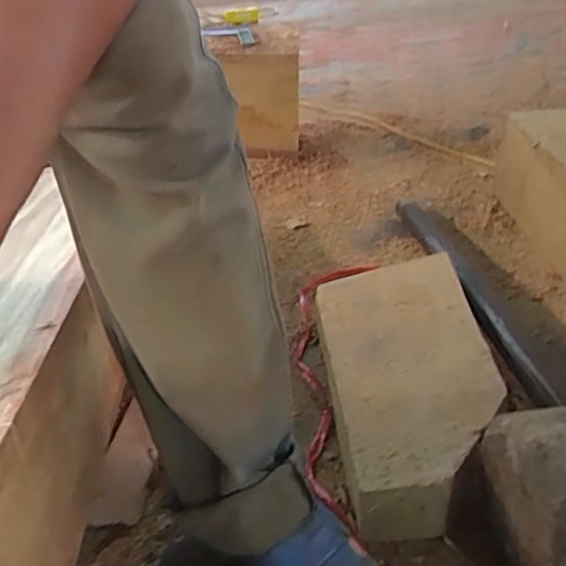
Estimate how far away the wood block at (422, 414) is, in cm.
70.5
